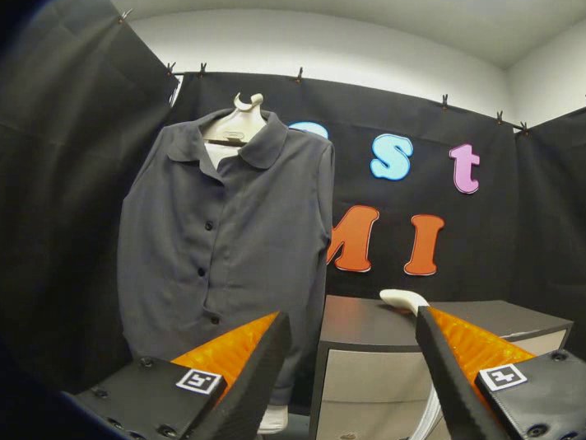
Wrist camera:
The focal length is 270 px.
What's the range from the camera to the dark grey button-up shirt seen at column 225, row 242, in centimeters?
About 49 centimeters.
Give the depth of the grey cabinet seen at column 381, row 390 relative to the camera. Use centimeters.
About 35 centimeters.
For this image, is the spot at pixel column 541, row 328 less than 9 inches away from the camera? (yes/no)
No.
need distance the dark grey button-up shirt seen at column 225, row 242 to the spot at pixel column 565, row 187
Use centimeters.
About 150 centimeters.
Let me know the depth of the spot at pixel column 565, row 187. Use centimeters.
About 81 centimeters.
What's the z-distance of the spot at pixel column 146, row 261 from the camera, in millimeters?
About 475 millimeters.
